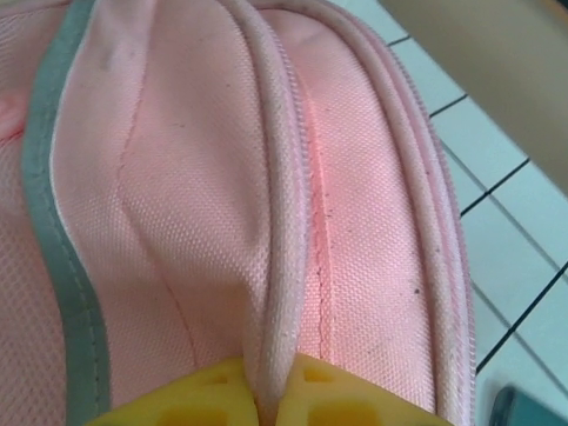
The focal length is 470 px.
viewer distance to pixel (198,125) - 0.105 metres
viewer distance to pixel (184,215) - 0.096 metres
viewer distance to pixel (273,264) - 0.083 metres
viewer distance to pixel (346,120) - 0.107 metres
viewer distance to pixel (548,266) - 0.457 metres
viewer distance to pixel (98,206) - 0.107 metres
